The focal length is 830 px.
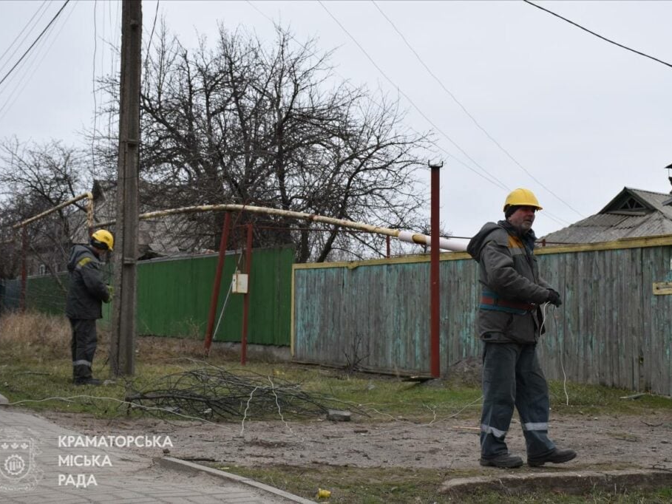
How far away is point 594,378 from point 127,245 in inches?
262

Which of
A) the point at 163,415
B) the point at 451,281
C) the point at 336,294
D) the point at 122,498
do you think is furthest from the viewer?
the point at 336,294

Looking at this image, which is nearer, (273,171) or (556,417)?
(556,417)

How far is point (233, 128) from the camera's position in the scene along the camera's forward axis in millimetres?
23688

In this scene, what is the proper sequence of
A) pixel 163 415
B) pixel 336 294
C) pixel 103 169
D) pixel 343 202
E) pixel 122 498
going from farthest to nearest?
pixel 103 169 > pixel 343 202 > pixel 336 294 > pixel 163 415 > pixel 122 498

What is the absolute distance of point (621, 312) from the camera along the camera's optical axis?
10.4 metres

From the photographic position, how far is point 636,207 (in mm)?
35431

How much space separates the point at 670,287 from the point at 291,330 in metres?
8.36

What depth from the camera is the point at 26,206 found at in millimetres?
33505

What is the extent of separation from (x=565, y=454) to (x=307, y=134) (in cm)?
1804

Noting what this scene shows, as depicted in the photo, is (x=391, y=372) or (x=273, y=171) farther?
(x=273, y=171)

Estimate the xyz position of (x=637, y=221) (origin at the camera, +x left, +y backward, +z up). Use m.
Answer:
(-12.00, -32.75, 1.22)

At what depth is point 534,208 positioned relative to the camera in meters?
6.02

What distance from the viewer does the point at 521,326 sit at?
19.2ft

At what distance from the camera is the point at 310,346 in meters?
16.0

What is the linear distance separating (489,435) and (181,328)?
15687 mm

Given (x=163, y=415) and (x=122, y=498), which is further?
(x=163, y=415)

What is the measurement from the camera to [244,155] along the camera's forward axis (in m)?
22.7

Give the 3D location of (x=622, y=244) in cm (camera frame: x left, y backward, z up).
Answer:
(-364, -1047, 9)

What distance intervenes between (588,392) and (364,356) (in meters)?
5.20

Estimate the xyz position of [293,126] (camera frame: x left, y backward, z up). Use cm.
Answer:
(120, -2319, 351)

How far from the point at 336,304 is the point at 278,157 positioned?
26.8 ft

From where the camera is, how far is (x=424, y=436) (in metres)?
7.41
